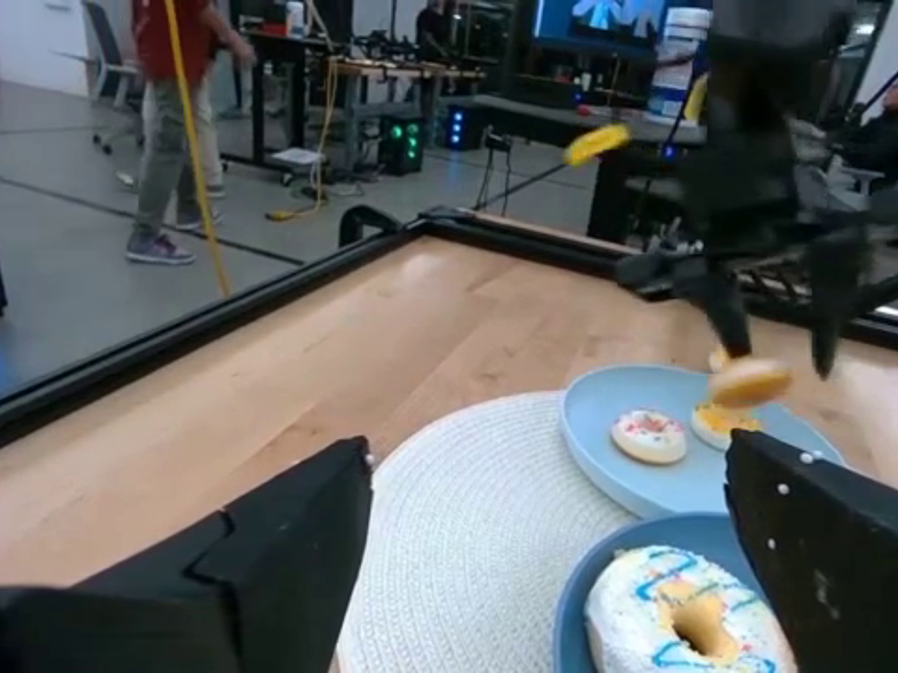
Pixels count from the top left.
Question: Sideways adjustment for the pink-iced tiny donut?
Answer: Right by 0.095 m.

Question: Along the approach axis, how far is the pink-iced tiny donut ahead of the jaws?
Answer: 0.254 m.

